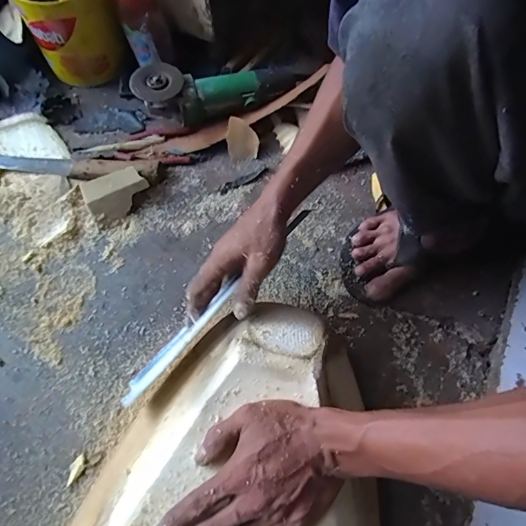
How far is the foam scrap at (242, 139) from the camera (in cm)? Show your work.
Endpoints: (239, 117), (239, 162)
True size ≈ 7.3 cm
Apparent size = 162 - 117 = 45 px
Focal length ≈ 400 px
Distance from the camera = focal length × true size / apparent size = 400 × 7.3 / 45 = 64.9 cm
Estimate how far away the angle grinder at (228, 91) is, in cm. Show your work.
Endpoints: (131, 74), (302, 79)
True size ≈ 28.7 cm
Apparent size = √((302 - 131)² + (79 - 74)²) = 171 px
Distance from the camera = focal length × true size / apparent size = 400 × 28.7 / 171 = 67.1 cm
